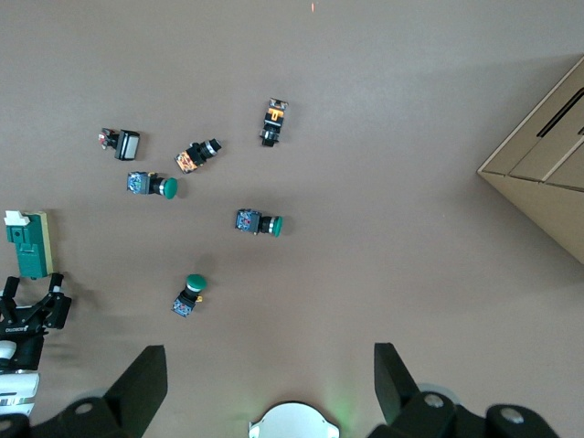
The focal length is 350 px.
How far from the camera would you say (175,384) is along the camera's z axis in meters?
0.73

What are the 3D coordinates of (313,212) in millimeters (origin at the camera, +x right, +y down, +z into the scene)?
(38, -12, 639)

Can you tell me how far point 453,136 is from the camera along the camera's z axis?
59.9 centimetres

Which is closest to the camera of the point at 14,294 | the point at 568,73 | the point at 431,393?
the point at 431,393

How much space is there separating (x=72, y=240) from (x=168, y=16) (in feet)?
1.45

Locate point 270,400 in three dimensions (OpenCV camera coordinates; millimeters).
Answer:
(-46, 380, 732)

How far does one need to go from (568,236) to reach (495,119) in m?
0.22

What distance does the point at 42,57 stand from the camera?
0.60 m

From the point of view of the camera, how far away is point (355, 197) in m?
0.63

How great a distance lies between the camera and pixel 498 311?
26.23 inches

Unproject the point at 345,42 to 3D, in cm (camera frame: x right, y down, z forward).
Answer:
(8.8, -28.7, 57.3)

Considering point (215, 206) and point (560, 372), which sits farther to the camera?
point (560, 372)

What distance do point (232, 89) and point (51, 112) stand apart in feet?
1.06

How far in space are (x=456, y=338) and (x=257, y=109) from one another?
57.2 centimetres

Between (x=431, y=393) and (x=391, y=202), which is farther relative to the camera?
(x=391, y=202)

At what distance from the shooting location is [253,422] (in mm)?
746

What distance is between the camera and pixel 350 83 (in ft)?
1.93

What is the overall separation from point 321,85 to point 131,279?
1.653ft

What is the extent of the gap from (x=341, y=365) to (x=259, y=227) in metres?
0.33

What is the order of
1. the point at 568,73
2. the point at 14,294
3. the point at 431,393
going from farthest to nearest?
the point at 14,294 → the point at 568,73 → the point at 431,393

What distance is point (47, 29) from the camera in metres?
0.59

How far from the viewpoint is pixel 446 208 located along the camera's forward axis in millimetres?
626

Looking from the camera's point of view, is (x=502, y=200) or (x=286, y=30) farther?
(x=502, y=200)
